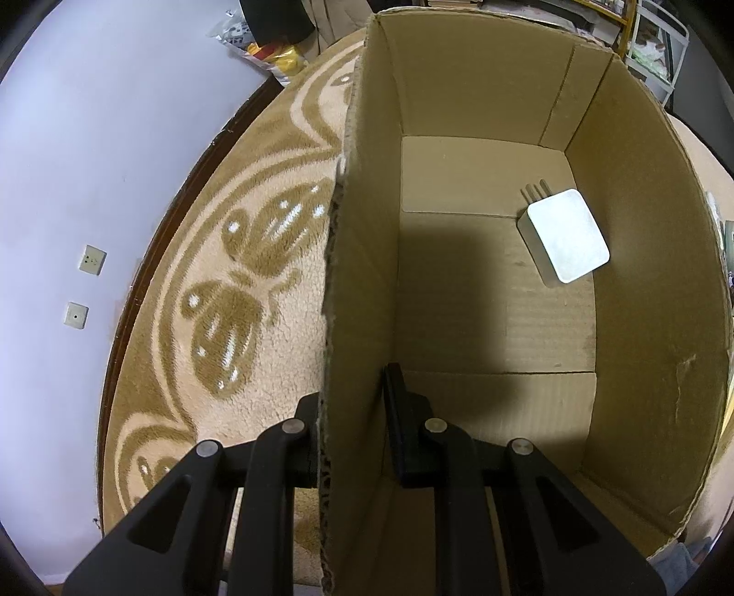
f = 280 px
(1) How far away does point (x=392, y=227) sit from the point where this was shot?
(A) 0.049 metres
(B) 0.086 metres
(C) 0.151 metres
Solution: (C) 0.151 metres
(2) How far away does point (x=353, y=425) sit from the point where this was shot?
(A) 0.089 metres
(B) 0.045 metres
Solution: (A) 0.089 metres
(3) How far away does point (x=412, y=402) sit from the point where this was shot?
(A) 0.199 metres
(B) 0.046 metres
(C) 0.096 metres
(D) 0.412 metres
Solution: (C) 0.096 metres
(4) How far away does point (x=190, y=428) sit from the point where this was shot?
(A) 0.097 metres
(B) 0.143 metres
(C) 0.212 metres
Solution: (C) 0.212 metres
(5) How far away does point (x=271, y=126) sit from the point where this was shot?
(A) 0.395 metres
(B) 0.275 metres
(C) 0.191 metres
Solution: (B) 0.275 metres
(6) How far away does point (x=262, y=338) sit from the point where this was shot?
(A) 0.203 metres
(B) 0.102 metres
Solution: (A) 0.203 metres
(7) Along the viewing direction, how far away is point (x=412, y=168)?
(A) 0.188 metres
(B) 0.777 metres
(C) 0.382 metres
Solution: (A) 0.188 metres
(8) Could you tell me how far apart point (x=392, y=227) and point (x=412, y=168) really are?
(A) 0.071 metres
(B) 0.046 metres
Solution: (A) 0.071 metres
